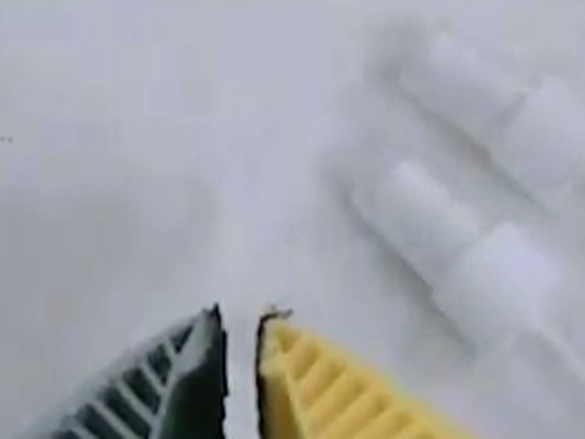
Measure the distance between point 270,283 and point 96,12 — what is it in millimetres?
64

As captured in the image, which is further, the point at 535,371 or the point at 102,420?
the point at 535,371

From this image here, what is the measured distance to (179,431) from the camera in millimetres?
115

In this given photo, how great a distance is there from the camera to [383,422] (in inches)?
4.53

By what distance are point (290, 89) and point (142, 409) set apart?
3.68 inches

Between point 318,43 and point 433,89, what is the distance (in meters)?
0.024

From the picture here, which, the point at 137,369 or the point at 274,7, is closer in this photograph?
the point at 137,369

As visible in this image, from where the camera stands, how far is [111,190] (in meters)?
0.188

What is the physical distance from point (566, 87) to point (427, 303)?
0.052 m

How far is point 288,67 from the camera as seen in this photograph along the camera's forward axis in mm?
195

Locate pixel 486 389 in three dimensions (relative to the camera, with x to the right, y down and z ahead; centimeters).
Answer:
(3.5, 3.0, 18.3)

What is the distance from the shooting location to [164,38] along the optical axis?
0.195 m

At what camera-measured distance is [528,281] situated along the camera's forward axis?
187 millimetres

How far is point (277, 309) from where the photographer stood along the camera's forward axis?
0.185 meters

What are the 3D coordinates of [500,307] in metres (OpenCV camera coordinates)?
(0.037, 0.016, 0.184)

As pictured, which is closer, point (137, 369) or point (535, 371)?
point (137, 369)

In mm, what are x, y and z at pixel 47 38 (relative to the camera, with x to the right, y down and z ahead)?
(-48, -35, 194)

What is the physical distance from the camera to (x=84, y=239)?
0.186 metres

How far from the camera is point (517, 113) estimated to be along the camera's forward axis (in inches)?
7.66
